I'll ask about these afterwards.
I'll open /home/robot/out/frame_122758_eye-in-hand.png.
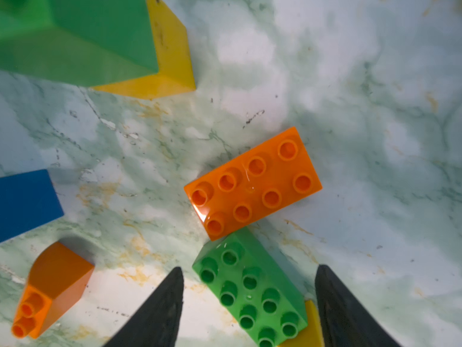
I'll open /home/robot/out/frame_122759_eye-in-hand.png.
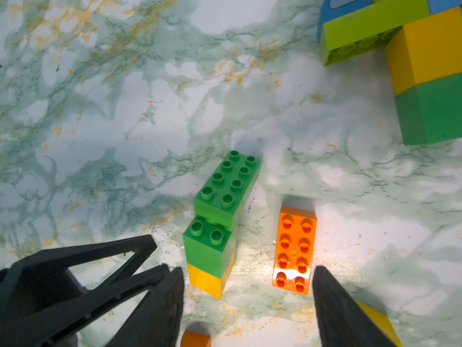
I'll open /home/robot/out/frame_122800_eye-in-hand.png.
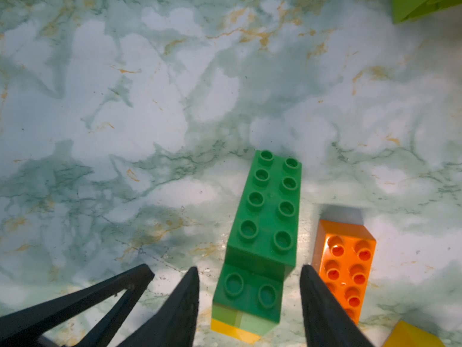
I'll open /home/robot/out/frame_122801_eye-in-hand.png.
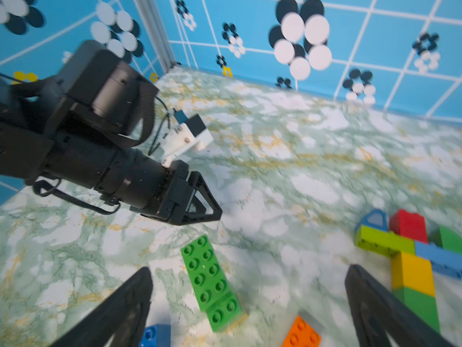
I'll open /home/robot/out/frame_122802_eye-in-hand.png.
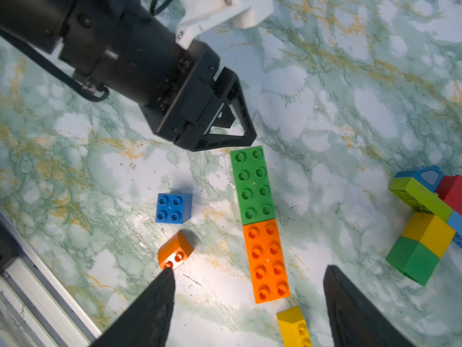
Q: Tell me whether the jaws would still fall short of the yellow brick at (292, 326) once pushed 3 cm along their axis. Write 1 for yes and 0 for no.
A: 1
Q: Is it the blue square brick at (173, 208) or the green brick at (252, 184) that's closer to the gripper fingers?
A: Nearer: the green brick
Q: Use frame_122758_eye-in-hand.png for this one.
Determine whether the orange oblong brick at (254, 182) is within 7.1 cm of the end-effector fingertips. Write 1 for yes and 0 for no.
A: 1
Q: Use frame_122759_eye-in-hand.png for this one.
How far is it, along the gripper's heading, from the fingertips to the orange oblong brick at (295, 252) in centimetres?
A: About 6.0 cm.
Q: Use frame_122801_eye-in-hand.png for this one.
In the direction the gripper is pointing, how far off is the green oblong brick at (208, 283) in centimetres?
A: It's 6.0 cm.
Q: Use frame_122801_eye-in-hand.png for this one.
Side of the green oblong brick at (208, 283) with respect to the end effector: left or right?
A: That's left.
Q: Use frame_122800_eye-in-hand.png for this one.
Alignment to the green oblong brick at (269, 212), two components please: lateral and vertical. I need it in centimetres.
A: Translate 1.2 cm right and 2.4 cm up.
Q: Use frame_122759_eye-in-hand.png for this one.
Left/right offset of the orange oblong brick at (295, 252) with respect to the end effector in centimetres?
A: It's 4.3 cm right.
